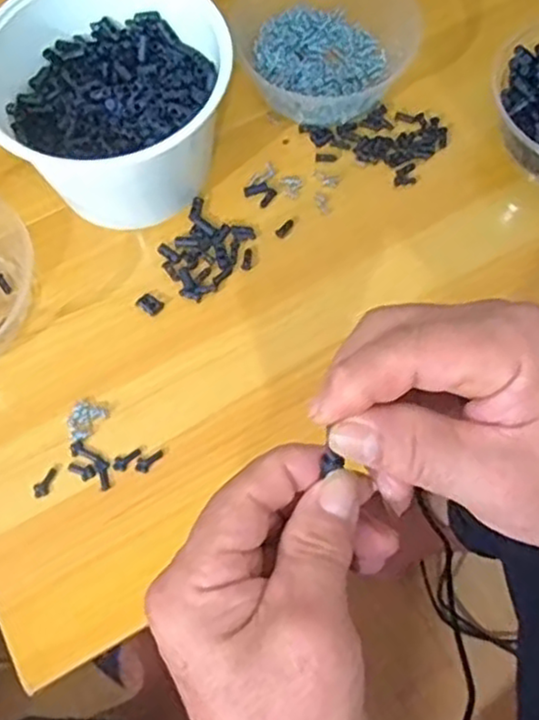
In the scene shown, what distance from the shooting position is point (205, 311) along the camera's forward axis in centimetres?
51.0

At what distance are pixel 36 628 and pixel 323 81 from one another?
0.436 meters

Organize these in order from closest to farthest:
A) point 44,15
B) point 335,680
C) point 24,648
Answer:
point 335,680
point 24,648
point 44,15

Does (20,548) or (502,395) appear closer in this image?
(502,395)

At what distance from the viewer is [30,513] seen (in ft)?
1.536

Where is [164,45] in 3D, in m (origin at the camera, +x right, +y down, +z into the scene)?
(-0.075, -0.225, 0.503)

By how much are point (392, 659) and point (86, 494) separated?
576mm

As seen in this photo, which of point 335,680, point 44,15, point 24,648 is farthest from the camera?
point 44,15

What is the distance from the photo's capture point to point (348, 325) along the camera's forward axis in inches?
19.99

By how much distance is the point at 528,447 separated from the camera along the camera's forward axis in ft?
0.762

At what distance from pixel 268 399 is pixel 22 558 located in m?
0.186

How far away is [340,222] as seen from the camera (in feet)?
1.744

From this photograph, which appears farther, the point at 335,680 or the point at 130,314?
the point at 130,314

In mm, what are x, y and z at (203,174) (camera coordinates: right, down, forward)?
(-50, -139, 533)

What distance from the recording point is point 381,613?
36.21 inches

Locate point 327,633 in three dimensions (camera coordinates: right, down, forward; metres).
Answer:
(0.018, 0.085, 0.231)

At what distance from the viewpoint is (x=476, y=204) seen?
539 millimetres

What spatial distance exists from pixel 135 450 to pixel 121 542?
58 millimetres

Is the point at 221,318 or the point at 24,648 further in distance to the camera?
the point at 221,318

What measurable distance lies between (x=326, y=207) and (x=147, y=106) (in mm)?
150

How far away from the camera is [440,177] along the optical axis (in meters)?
0.538

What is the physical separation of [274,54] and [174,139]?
164 millimetres

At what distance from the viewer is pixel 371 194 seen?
21.13 inches
